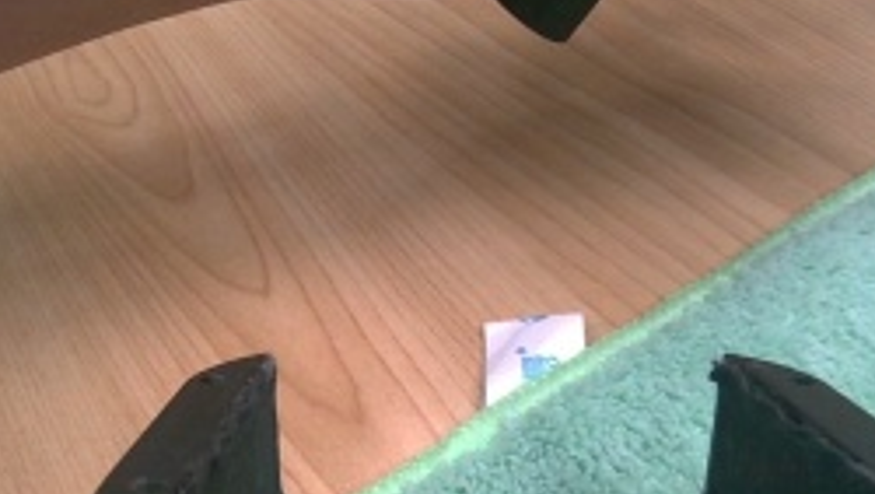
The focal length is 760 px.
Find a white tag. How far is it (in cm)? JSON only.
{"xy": [537, 341], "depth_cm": 15.7}
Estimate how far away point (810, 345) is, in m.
0.153
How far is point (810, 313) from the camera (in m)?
0.158
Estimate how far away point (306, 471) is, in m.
0.143
